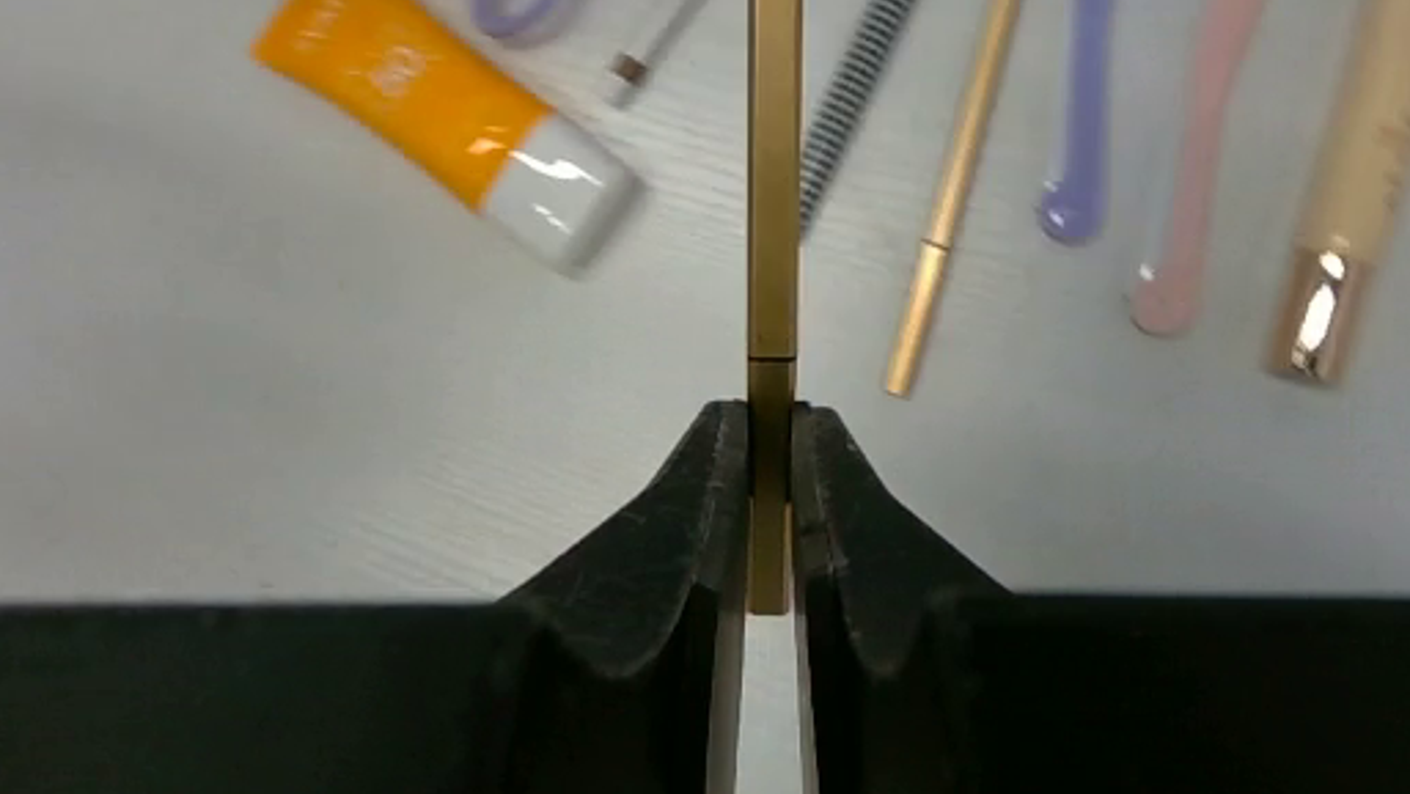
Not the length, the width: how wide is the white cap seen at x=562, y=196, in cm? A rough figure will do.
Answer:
3 centimetres
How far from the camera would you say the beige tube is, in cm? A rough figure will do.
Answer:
26 centimetres
